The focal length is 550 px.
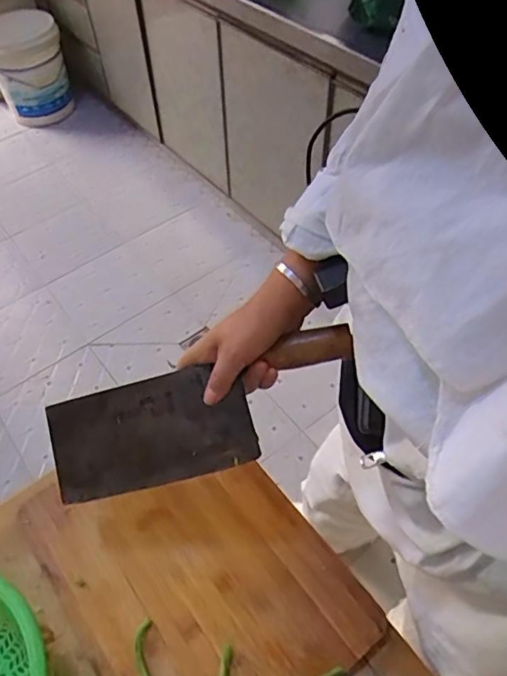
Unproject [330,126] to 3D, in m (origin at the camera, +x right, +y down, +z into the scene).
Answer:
(0.170, -0.468, 1.193)

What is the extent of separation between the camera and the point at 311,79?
3.874 feet

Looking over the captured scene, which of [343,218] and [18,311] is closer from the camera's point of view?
[343,218]

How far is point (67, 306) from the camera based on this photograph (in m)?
1.674

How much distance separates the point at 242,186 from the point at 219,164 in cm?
10.7

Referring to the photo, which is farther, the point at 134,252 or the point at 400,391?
the point at 134,252

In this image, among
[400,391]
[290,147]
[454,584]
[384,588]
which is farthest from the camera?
[290,147]

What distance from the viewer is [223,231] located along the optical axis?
1.826 metres

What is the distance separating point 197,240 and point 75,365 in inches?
22.75

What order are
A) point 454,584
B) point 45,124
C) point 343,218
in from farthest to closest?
point 45,124 → point 454,584 → point 343,218

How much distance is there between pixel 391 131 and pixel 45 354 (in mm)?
1497

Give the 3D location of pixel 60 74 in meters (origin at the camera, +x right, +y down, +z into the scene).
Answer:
(-0.772, -1.054, 2.111)

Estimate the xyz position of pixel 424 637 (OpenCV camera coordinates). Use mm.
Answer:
(155, 273, 519)

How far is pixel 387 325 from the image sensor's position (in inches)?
9.85

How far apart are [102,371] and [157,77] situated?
906 millimetres

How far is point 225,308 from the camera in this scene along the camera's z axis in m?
1.681

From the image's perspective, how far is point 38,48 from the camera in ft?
6.557

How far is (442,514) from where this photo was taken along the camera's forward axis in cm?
18.2

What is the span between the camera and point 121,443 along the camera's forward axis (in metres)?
0.505

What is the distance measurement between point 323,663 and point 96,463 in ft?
0.868

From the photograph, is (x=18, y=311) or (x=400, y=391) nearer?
(x=400, y=391)

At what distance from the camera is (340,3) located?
1388 mm

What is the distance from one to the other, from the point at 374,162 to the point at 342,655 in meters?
0.433
